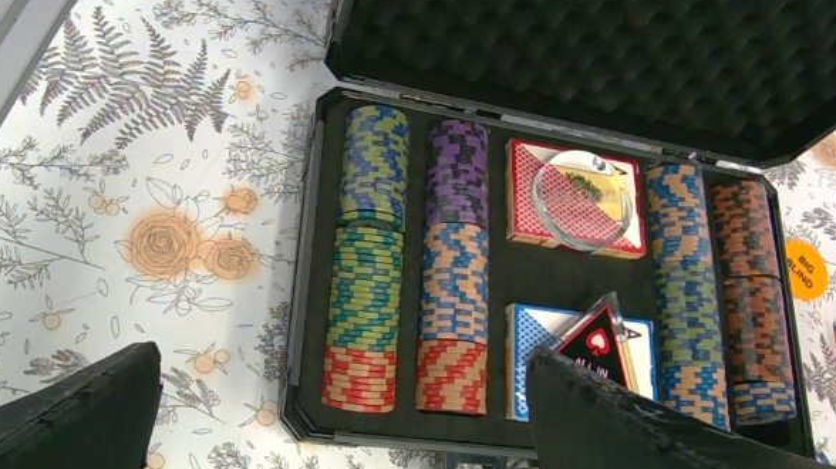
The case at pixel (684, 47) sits 0.339m from the gripper's fingertips.
